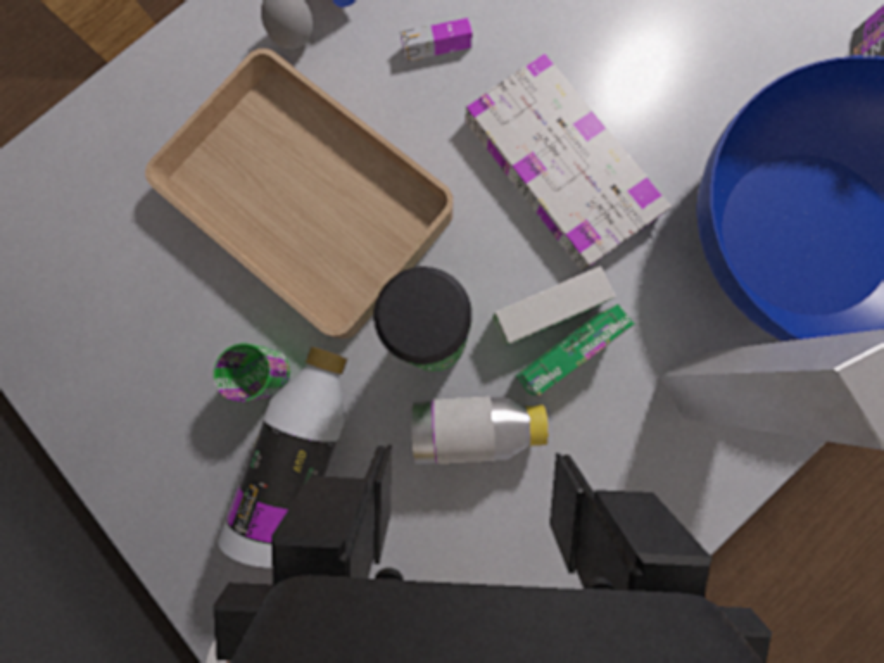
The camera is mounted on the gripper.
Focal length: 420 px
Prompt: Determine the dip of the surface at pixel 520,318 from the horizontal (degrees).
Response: 0

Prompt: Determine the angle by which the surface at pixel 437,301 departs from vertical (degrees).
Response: 90

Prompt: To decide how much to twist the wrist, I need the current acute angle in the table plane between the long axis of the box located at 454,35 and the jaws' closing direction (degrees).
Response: 14

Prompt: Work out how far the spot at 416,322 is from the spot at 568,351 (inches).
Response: 5

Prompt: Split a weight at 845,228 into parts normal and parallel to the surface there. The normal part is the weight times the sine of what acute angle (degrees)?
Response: 90

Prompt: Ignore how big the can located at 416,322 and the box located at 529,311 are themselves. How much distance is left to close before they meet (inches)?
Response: 1

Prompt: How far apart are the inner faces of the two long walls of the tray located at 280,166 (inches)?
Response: 6

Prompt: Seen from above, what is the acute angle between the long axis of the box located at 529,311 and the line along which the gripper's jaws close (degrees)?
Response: 26

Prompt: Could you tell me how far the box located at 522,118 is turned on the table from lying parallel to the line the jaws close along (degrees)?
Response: 52

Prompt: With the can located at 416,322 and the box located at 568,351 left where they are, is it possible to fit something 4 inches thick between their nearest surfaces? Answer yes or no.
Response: No

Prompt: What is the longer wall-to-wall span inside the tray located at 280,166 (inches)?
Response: 8

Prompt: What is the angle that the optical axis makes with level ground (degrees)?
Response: 83

